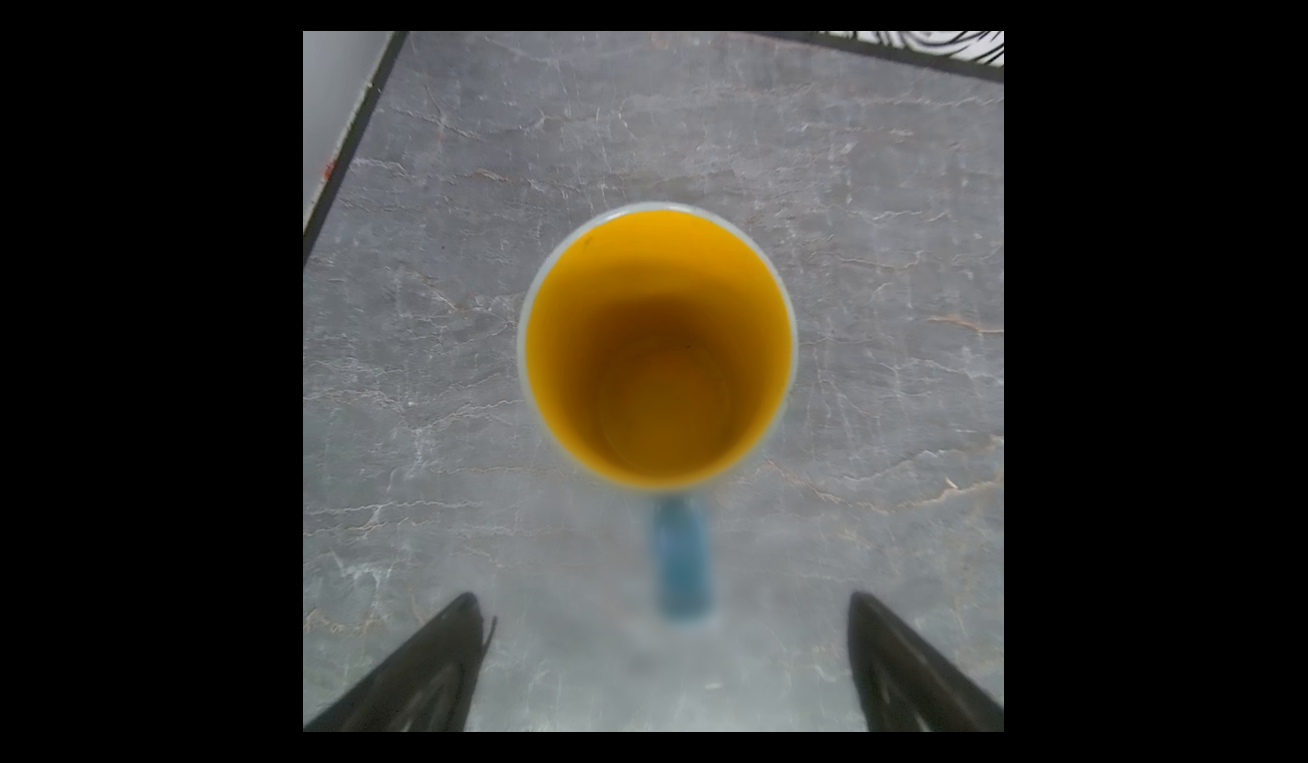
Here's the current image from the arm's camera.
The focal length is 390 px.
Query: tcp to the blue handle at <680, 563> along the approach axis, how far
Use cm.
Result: 1.9 centimeters.
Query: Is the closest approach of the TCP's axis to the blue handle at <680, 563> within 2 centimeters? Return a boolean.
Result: True
